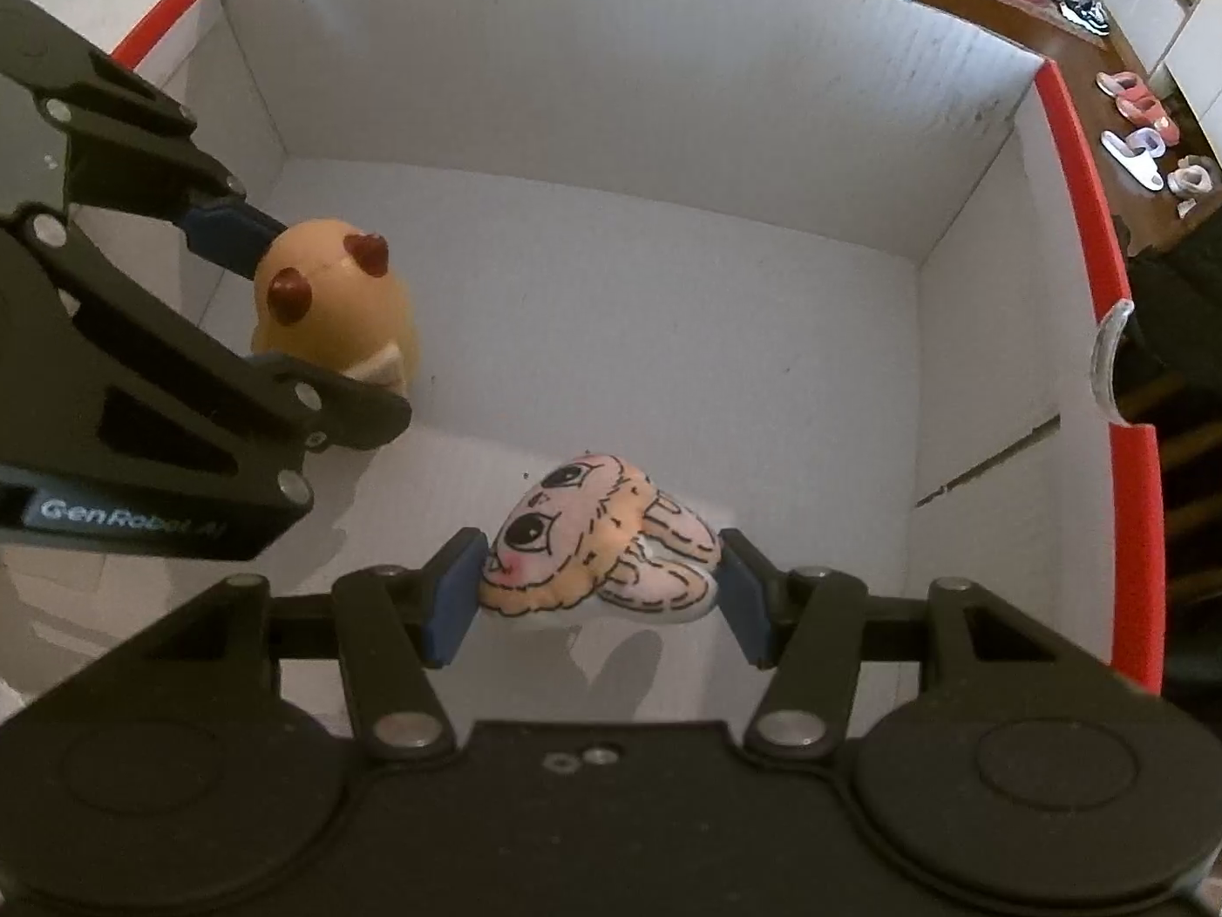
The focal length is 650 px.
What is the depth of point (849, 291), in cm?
22.7
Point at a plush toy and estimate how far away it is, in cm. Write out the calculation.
Position in the image: (594, 540)
Opposite edges: (494, 540), (716, 537)
Size in the image = sqrt((716 - 494)**2 + (540 - 537)**2) = 222 px
Physical size ~ 4.7 cm
Distance = focal length * physical size / size in the image = 650 * 4.7 / 222 = 13.8 cm
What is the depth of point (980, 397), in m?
0.166
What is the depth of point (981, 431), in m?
0.160
